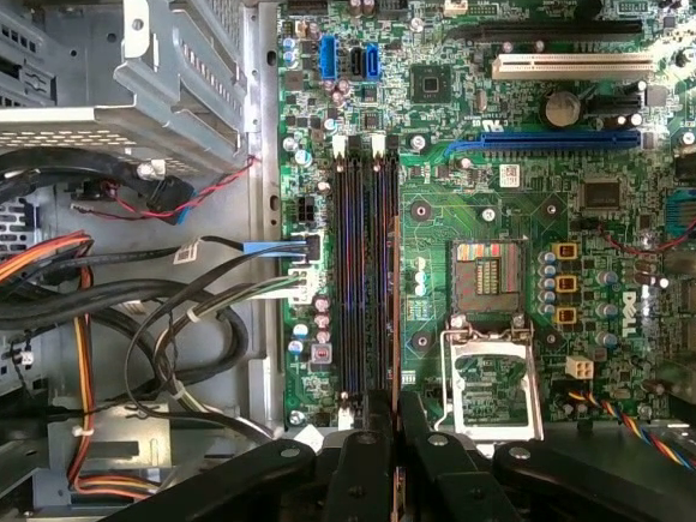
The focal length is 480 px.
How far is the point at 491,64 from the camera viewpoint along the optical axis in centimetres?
26.7

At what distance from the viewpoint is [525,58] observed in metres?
0.252

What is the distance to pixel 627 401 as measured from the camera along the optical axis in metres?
0.275

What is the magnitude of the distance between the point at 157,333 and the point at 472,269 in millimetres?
194

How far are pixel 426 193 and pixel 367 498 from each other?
8.11 inches

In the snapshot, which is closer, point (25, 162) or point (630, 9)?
point (25, 162)

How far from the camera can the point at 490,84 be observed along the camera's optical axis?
0.878 ft

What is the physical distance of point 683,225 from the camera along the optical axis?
0.263 metres

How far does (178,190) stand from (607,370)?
262 millimetres

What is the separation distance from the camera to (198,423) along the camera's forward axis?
281mm

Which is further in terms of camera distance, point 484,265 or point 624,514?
point 484,265

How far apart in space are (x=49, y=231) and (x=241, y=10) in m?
0.175

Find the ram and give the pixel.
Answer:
[394,268]

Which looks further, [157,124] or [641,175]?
[641,175]

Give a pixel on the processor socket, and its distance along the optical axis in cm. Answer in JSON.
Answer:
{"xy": [489, 268], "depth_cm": 27.2}

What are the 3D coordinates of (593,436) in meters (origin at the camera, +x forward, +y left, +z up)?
(0.278, -0.147, -0.105)

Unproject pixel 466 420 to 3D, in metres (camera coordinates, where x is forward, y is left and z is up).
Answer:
(0.276, -0.069, -0.094)

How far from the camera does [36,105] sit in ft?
0.860

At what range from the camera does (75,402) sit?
0.233m
